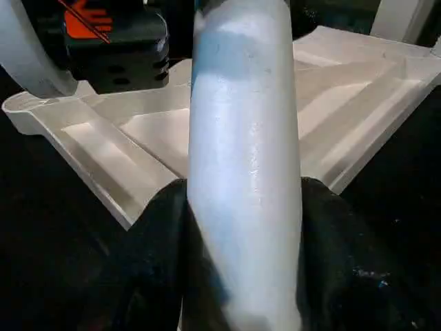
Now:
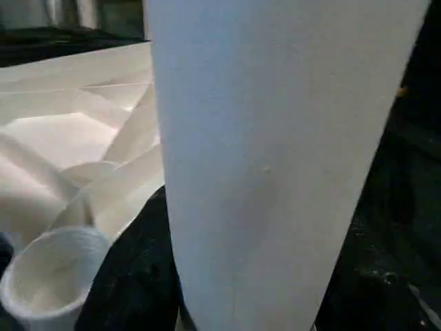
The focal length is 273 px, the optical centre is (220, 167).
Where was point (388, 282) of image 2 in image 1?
on the gripper
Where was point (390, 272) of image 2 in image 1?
on the gripper
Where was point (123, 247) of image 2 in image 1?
on the gripper
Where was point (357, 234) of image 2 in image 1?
on the gripper
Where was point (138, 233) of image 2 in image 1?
on the gripper
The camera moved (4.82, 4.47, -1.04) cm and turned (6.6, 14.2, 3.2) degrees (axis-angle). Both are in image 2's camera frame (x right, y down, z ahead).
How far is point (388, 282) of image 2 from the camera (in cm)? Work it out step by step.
Same point in image 1: it moves with the camera, so can't triangulate
Depth by eye ≈ 6.1 cm
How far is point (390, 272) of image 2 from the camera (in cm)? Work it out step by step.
Same point in image 1: it moves with the camera, so can't triangulate
Depth by eye ≈ 6.2 cm
